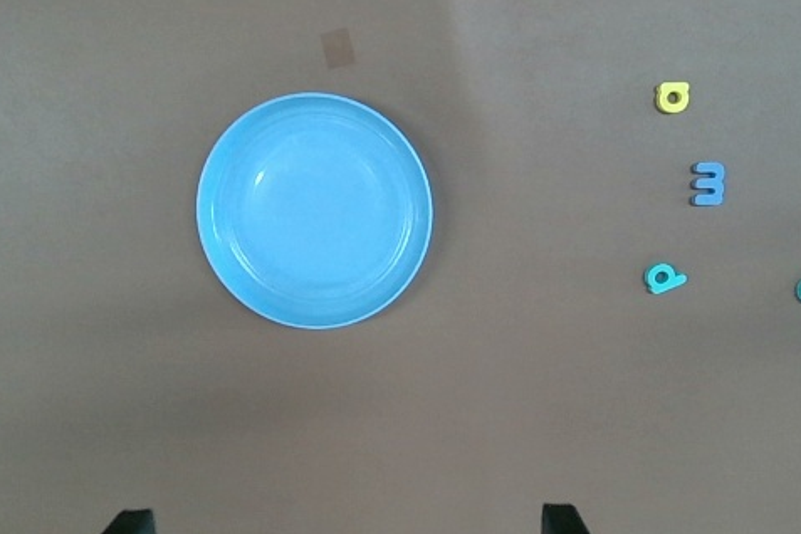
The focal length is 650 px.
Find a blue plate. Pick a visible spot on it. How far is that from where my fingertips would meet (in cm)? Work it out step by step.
Where the fingertips would meet: at (352, 518), depth: about 16.4 cm
Blue plate: at (314, 198), depth: about 56.2 cm
Forward = object depth - fingertip depth = 56.2 - 16.4 = 39.8 cm
Right of the fingertips: about -5.7 cm
Down from the fingertips: about -12.6 cm
Distance = sqrt(forward^2 + right^2 + down^2) = sqrt(39.8^2 + (-5.7)^2 + (-12.6)^2) = 42.1 cm
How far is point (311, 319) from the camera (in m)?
0.56
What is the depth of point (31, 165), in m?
0.56
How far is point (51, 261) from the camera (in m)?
0.58
